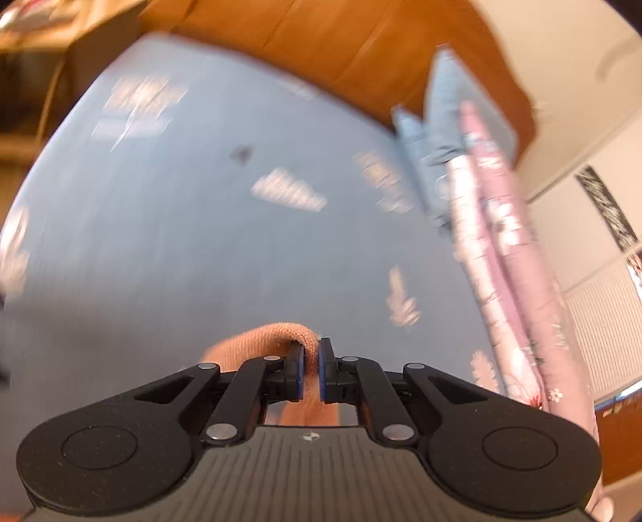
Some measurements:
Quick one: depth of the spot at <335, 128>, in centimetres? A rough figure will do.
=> 77 cm
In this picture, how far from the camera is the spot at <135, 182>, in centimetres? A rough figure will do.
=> 34 cm
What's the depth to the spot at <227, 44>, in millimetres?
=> 659 mm
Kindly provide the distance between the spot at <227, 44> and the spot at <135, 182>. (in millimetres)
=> 641 mm
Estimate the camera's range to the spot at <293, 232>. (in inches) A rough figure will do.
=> 18 in
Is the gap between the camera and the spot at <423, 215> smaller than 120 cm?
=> Yes
